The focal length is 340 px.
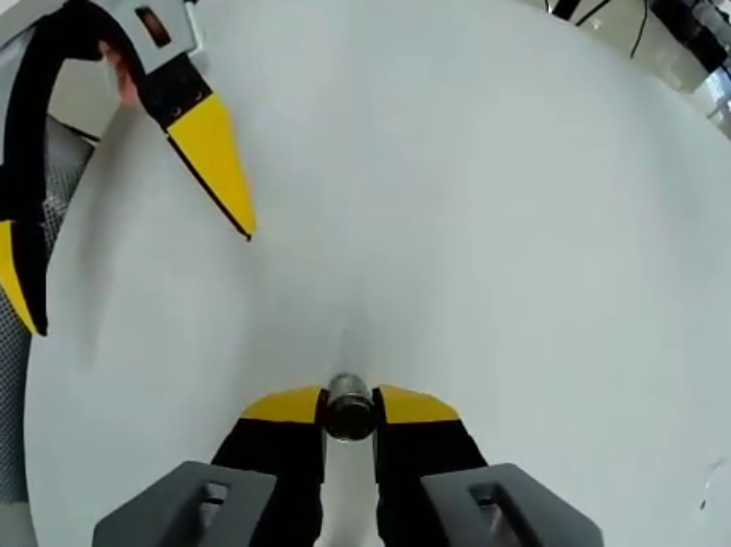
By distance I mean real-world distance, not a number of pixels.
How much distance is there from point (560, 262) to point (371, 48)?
179 millimetres

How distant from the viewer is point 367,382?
14.2 centimetres

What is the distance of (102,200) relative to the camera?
0.149 m

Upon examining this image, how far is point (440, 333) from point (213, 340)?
103 millimetres

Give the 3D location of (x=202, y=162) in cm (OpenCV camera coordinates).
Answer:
(-5.2, -3.5, 9.4)

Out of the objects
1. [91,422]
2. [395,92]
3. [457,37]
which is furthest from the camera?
[457,37]

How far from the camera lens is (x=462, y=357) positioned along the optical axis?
0.487ft

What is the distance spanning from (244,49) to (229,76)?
2.8 centimetres

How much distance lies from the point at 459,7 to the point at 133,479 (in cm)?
40.2

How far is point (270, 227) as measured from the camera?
0.154m

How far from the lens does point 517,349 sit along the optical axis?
5.97 inches

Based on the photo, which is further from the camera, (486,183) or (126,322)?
(486,183)

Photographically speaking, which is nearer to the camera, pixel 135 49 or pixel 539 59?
pixel 135 49

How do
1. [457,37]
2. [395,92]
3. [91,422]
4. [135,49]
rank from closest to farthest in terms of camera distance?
[135,49]
[91,422]
[395,92]
[457,37]

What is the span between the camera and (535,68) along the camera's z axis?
202mm

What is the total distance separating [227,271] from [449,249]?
0.106 metres

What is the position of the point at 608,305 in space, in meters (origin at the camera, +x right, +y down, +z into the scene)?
(0.145, 0.022, 0.162)

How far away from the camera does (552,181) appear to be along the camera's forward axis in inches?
6.95

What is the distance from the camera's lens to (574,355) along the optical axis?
15.3cm

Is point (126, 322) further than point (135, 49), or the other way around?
point (126, 322)

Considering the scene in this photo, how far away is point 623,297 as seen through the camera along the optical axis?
16.5cm

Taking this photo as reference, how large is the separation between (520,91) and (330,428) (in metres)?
0.233

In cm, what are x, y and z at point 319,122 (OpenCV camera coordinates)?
(-2.4, -8.3, 17.0)
